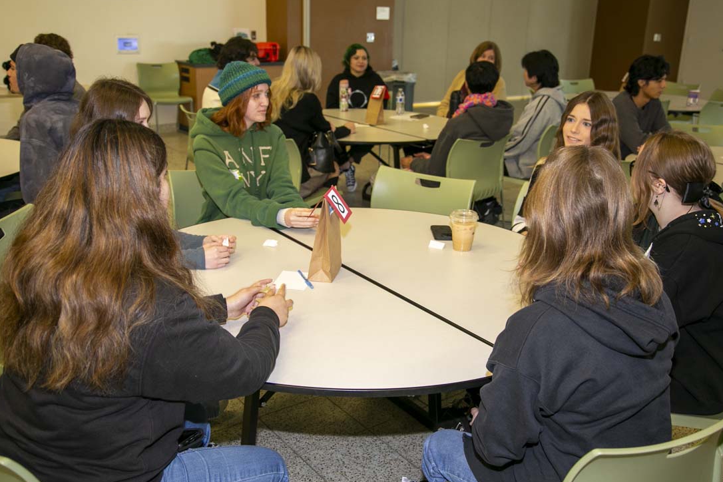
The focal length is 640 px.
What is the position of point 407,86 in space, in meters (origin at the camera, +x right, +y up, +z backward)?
(0.59, 1.98, -8.25)

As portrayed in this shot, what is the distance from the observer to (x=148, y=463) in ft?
4.20

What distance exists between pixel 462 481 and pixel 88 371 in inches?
33.2

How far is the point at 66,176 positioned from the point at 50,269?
17cm

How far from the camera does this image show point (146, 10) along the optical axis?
24.6 feet

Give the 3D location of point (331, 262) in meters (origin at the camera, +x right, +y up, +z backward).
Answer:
(-0.09, -0.07, -1.96)

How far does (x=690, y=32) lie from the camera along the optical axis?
1212cm

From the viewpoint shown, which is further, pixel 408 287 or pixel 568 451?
pixel 408 287

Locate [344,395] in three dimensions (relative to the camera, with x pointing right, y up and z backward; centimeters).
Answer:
(-4, -34, -144)

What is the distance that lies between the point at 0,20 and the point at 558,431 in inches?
288

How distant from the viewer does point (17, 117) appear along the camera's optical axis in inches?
280

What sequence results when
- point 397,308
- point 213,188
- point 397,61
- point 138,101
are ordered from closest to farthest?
point 397,308
point 138,101
point 213,188
point 397,61

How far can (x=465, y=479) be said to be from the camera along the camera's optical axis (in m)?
1.46

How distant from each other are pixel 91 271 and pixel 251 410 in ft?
2.95

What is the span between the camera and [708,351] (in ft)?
5.83

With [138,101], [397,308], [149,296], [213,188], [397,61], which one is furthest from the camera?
[397,61]

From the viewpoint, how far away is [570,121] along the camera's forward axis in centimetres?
282

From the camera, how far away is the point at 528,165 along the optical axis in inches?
180

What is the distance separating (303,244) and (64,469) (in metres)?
1.23

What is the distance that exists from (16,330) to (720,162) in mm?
3959

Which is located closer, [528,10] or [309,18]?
[309,18]

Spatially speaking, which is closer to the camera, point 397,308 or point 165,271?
point 165,271

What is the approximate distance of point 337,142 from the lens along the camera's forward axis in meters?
4.41
